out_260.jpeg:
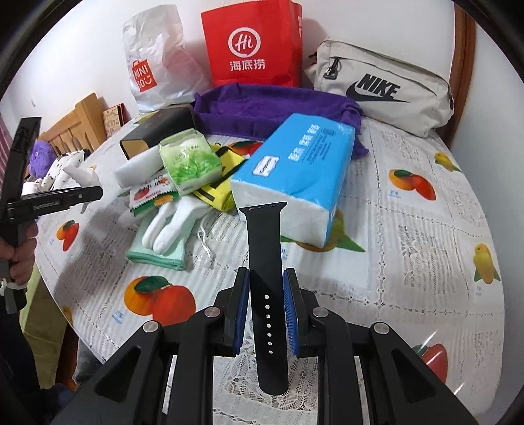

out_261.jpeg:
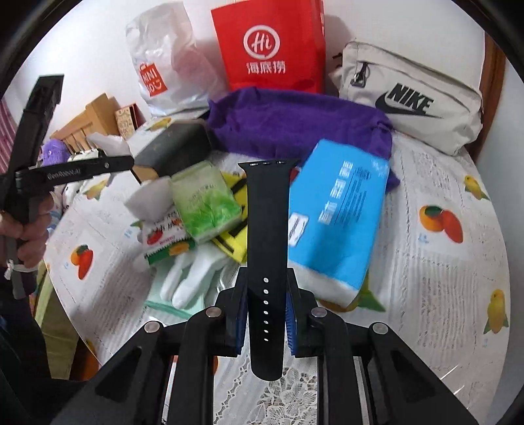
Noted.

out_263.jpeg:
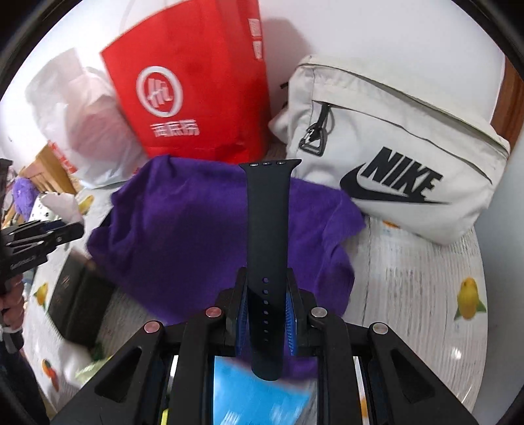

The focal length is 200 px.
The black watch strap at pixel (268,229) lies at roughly 3.7 inches from the camera.
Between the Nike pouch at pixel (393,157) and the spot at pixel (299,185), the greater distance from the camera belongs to the spot at pixel (299,185).
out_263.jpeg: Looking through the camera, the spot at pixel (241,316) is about 3.0 inches away.
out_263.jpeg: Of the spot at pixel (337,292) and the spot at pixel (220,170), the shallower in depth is the spot at pixel (337,292).
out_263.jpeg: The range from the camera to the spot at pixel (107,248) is 9.3 inches.
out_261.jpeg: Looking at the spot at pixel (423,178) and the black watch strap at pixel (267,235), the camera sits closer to the black watch strap at pixel (267,235).
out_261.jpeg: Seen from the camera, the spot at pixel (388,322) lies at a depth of 5.7 inches.
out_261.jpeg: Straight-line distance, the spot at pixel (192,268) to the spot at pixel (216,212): 2.3 inches.
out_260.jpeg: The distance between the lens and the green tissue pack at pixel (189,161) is 7.9 inches.
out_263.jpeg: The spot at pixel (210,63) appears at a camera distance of 6.5 inches.
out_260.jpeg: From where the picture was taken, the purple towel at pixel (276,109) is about 14.9 inches away.
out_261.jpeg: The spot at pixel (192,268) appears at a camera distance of 7.0 inches.
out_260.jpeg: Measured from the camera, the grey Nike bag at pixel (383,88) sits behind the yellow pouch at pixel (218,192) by 4.0 inches.
